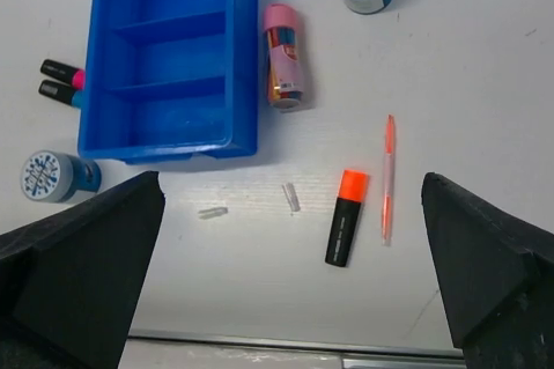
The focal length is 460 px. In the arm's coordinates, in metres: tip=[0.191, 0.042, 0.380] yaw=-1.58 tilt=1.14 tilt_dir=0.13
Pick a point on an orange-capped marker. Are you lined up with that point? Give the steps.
Orange-capped marker: at (353, 185)
Spot straight below the gripper: (401, 222)
Gap right in the image ~ -0.049 m
Gap up in the image ~ 0.041 m
Image right, in the arm's axes = (cos(yaw), sin(yaw)) = (cos(-1.58), sin(-1.58)) = (-0.009, -1.000)
Image up, in the arm's axes = (-sin(yaw), cos(yaw)) = (1.000, -0.009)
Move = gap right * image right + gap up * image up = -0.049 * (-0.009, -1.000) + 0.041 * (1.000, -0.009) = (0.041, 0.049) m
Target = tip + move = (0.191, 0.042) + (0.041, 0.049) = (0.232, 0.091) m
Distance to move = sqrt(0.041**2 + 0.049**2) = 0.064 m
Lined up (within 0.02 m)? 0.064 >= 0.02, so no
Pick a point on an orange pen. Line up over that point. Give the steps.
Orange pen: at (389, 157)
Spot straight below the gripper: (401, 222)
Gap right in the image ~ -0.011 m
Gap up in the image ~ 0.071 m
Image right, in the arm's axes = (cos(yaw), sin(yaw)) = (cos(-1.58), sin(-1.58)) = (-0.009, -1.000)
Image up, in the arm's axes = (-sin(yaw), cos(yaw)) = (1.000, -0.009)
Move = gap right * image right + gap up * image up = -0.011 * (-0.009, -1.000) + 0.071 * (1.000, -0.009) = (0.071, 0.010) m
Target = tip + move = (0.191, 0.042) + (0.071, 0.010) = (0.262, 0.052) m
Distance to move = sqrt(0.071**2 + 0.010**2) = 0.072 m
Lined up before the move (within 0.02 m)? 0.072 >= 0.02, so no
